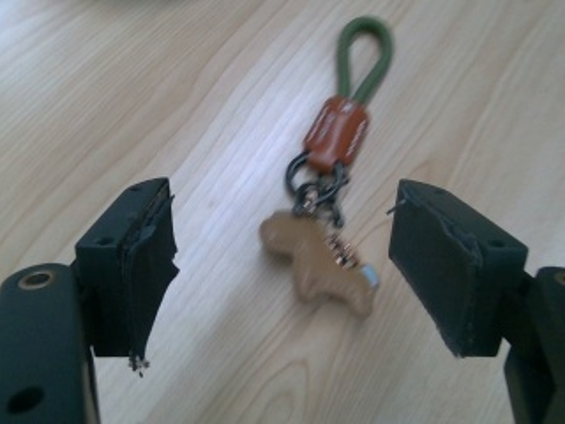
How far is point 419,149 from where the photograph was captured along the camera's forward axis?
0.673 feet

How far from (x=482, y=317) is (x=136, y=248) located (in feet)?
0.236

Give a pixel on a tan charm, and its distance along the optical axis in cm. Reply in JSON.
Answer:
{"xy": [315, 260], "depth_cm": 16.3}

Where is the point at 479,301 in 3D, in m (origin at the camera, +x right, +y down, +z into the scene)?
(0.039, 0.018, 0.078)

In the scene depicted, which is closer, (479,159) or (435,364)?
(435,364)

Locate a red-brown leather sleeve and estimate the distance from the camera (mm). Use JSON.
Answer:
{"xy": [338, 133], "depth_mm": 191}

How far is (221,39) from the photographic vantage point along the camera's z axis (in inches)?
8.62

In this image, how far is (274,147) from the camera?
199mm

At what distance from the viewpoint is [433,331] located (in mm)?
174

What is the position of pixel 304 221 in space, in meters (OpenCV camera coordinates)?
(0.010, 0.004, 0.175)

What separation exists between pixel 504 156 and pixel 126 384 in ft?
0.703

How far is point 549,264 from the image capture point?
7.45 inches

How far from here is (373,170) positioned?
0.652 feet

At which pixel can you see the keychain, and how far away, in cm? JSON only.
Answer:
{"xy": [331, 189], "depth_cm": 18.6}

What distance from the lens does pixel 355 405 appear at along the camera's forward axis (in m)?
0.161

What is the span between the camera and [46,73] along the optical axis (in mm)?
203

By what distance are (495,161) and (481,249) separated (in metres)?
0.152

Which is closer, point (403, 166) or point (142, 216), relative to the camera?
point (142, 216)

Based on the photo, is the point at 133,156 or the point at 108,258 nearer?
the point at 108,258

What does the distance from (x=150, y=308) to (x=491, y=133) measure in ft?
0.657
